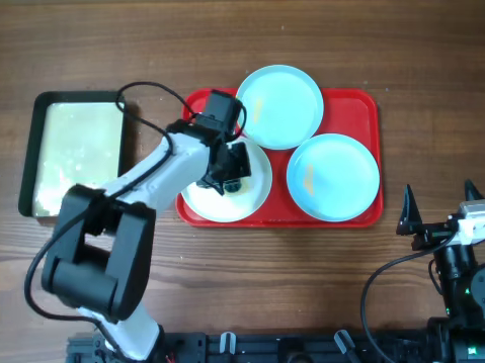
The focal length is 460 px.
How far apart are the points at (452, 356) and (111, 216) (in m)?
0.49
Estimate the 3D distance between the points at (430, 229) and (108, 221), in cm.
45.3
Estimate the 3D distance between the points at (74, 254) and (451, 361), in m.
0.52
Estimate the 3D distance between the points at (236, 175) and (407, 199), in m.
0.29
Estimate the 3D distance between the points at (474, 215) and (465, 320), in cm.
19.3
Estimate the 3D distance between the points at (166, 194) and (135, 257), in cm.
11.0
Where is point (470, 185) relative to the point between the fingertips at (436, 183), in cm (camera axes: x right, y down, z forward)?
4.9, 0.3, -1.3
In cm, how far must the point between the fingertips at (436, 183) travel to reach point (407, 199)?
6.2
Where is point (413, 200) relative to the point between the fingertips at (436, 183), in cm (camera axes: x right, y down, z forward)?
-4.8, 2.6, -3.2
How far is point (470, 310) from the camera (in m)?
0.62
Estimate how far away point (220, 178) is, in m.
0.80
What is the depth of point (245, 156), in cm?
81.4
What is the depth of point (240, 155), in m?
0.82
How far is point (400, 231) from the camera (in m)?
0.73
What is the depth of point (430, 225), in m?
0.69
